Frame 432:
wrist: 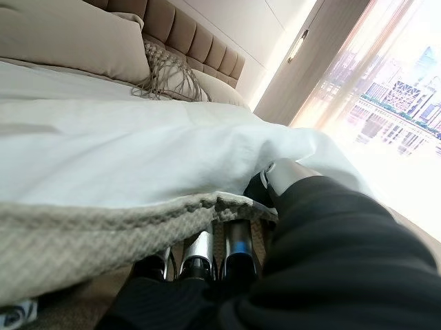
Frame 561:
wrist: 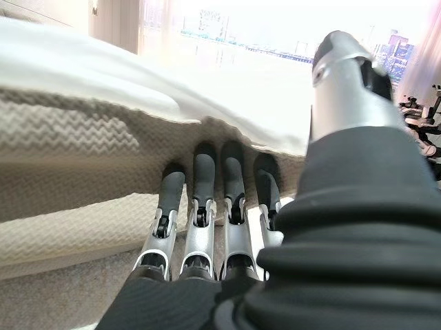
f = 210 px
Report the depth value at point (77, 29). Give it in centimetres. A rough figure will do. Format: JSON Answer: {"answer_cm": 204}
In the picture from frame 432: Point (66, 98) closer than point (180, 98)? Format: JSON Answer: {"answer": true}
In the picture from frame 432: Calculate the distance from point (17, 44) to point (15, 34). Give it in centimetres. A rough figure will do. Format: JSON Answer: {"answer_cm": 3}
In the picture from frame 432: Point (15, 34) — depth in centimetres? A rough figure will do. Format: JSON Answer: {"answer_cm": 62}
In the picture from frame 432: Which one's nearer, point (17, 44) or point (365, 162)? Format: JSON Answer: {"answer": "point (17, 44)"}
